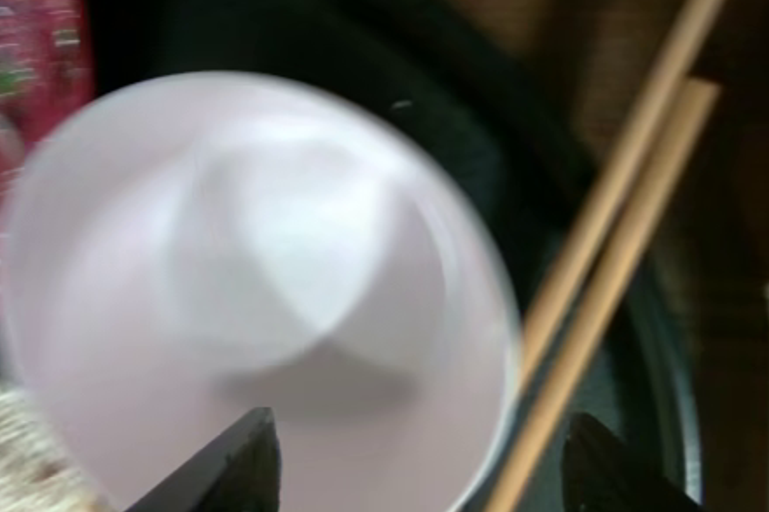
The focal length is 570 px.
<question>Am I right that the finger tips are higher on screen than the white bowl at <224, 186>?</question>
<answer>No.</answer>
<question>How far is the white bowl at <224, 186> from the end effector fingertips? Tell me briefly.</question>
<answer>My estimate: 9 centimeters.</answer>
